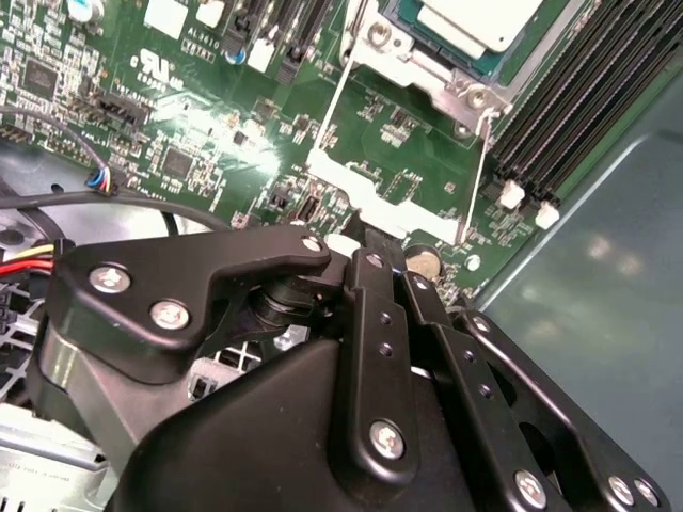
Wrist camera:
(1) depth of pixel (276, 397)
Solution: 2.8 inches
(2) Please tell me the depth of pixel (518, 490) as seen from the camera.
Solution: 2.6 inches
(3) What's the depth to pixel (245, 400)?
Solution: 2.6 inches
